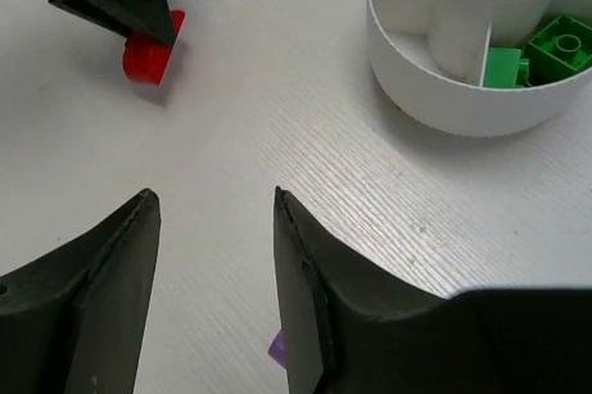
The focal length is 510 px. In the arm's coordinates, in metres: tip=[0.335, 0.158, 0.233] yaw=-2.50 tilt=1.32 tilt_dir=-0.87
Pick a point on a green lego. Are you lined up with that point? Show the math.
Green lego: pixel (568, 45)
Going straight down, the gripper lands at: (293, 299)
Offset right in the picture ≈ 0.179 m
Offset up in the picture ≈ 0.134 m
Picture right, in the arm's axes = (cos(yaw), sin(yaw)) = (cos(-2.50), sin(-2.50)) = (-0.801, -0.598)
Picture up, in the arm's axes = (-sin(yaw), cos(yaw)) = (0.598, -0.801)
Move = offset right * picture right + offset up * picture up = 0.179 * (-0.801, -0.598) + 0.134 * (0.598, -0.801) = (-0.063, -0.214) m
Target = tip + move = (0.335, 0.158) + (-0.063, -0.214) = (0.272, -0.056) m
Distance to move = sqrt((-0.063)^2 + (-0.214)^2) = 0.223 m
Lined up (within 0.02 m)? 0.223 >= 0.02, so no
